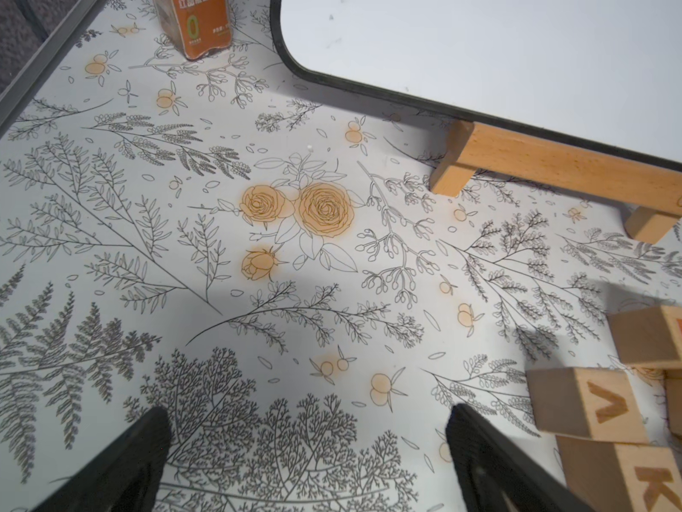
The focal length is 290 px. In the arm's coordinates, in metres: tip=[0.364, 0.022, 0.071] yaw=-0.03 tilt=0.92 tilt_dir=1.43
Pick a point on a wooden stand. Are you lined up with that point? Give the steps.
Wooden stand: pixel (598, 175)
Where the gripper would land if it went straight down: (291, 411)
Gap right in the image ≈ 0.167 m
Gap up in the image ≈ 0.110 m
Image right, in the arm's axes = (cos(yaw), sin(yaw)) = (cos(-0.03), sin(-0.03)) = (1.000, -0.030)
Image up, in the arm's axes = (-sin(yaw), cos(yaw)) = (0.030, 1.000)
Move = gap right * image right + gap up * image up = 0.167 * (1.000, -0.030) + 0.110 * (0.030, 1.000) = (0.170, 0.105) m
New position = tip + move = (0.364, 0.022) + (0.170, 0.105) = (0.534, 0.127) m
Length of the move = sqrt(0.170^2 + 0.105^2) = 0.200 m
Lined up (within 0.02 m)? 0.200 >= 0.02, so no
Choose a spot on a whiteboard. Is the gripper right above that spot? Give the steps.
Whiteboard: pixel (592, 70)
Where the gripper would land if it went straight down: (291, 411)
Gap right in the image ≈ 0.148 m
Gap up in the image ≈ 0.147 m
Image right, in the arm's axes = (cos(yaw), sin(yaw)) = (cos(-0.03), sin(-0.03)) = (1.000, -0.030)
Image up, in the arm's axes = (-sin(yaw), cos(yaw)) = (0.030, 1.000)
Move = gap right * image right + gap up * image up = 0.148 * (1.000, -0.030) + 0.147 * (0.030, 1.000) = (0.152, 0.143) m
New position = tip + move = (0.364, 0.022) + (0.152, 0.143) = (0.516, 0.165) m
Length of the move = sqrt(0.152^2 + 0.143^2) = 0.209 m
Lined up (within 0.02 m)? 0.209 >= 0.02, so no
